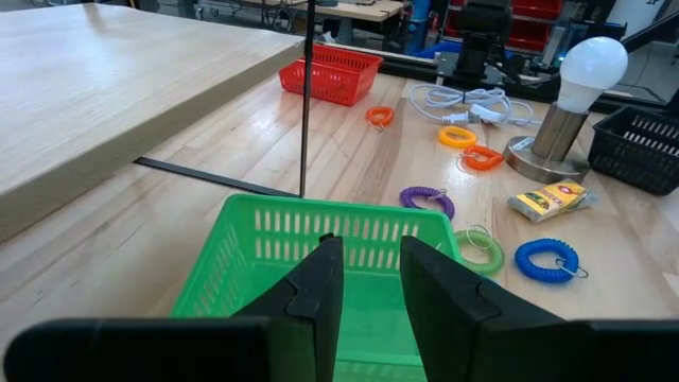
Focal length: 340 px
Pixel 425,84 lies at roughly 65 centimetres from the camera.
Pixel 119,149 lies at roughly 12 centimetres from the camera.
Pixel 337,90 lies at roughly 54 centimetres from the camera.
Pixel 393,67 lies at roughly 70 centimetres from the camera.
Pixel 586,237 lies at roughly 33 centimetres from the camera.
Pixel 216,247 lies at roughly 21 centimetres from the camera.
